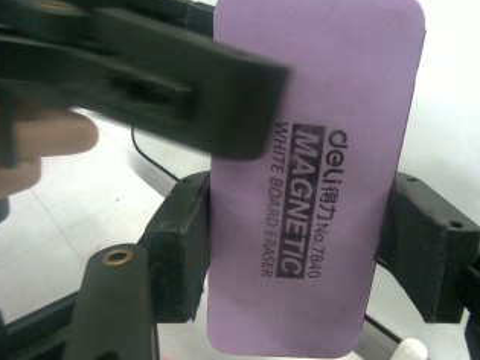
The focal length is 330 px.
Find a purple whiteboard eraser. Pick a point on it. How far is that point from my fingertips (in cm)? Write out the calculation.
Where the fingertips would meet: at (292, 196), depth ≈ 11.2 cm
Purple whiteboard eraser: at (299, 200), depth ≈ 8.1 cm
Forward = object depth - fingertip depth = 8.1 - 11.2 = -3.1 cm
Right of the fingertips ≈ -0.1 cm
Down from the fingertips ≈ -0.1 cm
Distance = √(forward² + right² + down²) = √((-3.1)² + (-0.1)² + (-0.1)²) = 3.1 cm
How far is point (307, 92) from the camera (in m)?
0.073
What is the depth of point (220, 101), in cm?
6.9
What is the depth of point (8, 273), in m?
0.241
